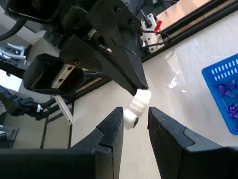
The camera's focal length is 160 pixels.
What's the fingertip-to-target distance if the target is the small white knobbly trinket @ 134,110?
about 0.2 in
